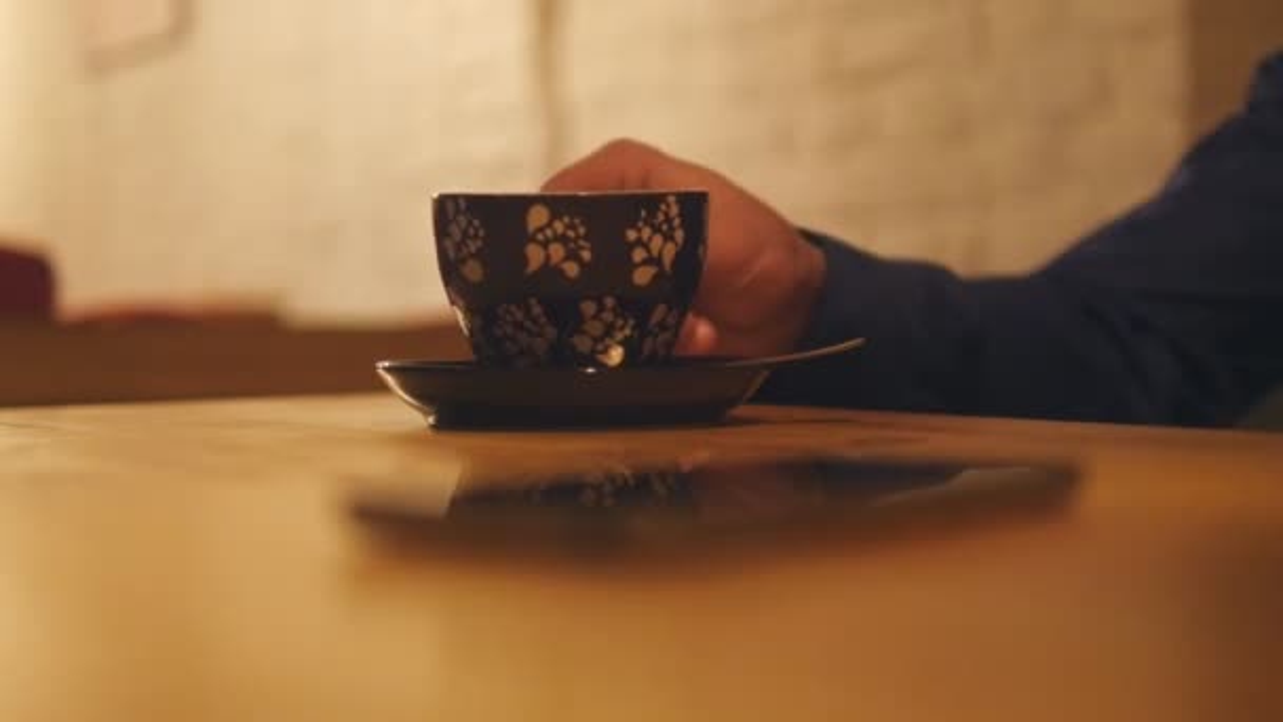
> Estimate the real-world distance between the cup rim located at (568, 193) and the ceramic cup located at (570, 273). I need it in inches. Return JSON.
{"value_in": 1.0}
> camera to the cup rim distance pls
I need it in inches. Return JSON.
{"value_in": 29.0}
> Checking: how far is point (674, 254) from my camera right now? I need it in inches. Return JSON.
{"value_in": 29.6}
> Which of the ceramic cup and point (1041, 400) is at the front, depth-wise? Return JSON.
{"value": "ceramic cup"}
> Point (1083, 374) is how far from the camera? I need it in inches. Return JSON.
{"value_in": 43.3}
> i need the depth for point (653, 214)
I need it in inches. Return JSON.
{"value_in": 29.3}
